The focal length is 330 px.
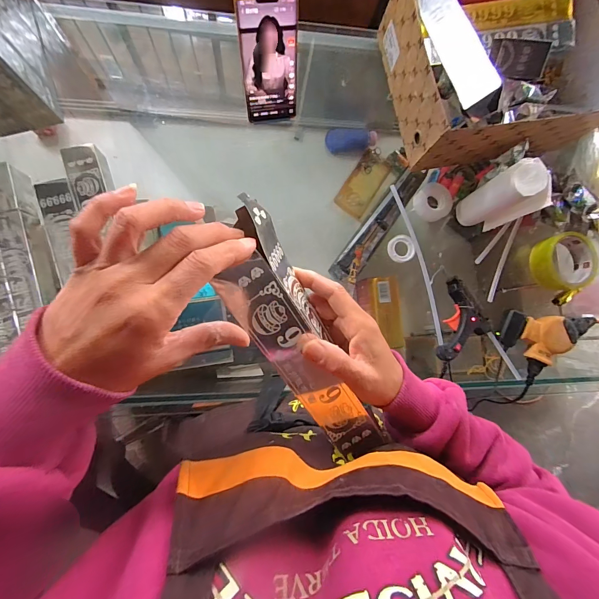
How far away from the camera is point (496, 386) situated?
1.751ft

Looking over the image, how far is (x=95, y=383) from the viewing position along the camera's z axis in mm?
186

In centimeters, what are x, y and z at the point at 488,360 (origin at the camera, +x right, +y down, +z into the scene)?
(30.4, 9.7, 52.9)

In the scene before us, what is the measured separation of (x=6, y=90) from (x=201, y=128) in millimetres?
389

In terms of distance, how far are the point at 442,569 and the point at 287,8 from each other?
527mm

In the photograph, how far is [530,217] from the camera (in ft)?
1.81

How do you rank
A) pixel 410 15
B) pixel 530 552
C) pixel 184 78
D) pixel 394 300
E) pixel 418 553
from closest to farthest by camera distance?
pixel 418 553 < pixel 530 552 < pixel 410 15 < pixel 394 300 < pixel 184 78

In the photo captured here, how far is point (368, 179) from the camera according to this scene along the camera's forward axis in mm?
741

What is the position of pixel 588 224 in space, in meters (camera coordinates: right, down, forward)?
(0.481, -0.126, 0.541)

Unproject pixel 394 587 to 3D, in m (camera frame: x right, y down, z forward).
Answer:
(0.047, 0.142, 0.165)

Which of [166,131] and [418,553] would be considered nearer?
[418,553]

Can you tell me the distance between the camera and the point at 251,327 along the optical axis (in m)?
0.24

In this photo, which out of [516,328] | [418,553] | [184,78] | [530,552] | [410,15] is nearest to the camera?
[418,553]

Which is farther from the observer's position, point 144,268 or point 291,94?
point 291,94

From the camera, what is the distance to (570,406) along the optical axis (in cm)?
141.5

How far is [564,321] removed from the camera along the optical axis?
1.677 ft

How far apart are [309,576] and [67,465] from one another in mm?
160

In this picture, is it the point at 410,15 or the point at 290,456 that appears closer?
the point at 290,456

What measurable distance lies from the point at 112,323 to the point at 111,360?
2.1 centimetres

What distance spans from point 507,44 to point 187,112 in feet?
2.00

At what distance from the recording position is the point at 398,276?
30.34 inches

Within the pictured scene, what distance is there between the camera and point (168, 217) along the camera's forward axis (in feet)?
0.65

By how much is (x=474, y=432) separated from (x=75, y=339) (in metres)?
0.34
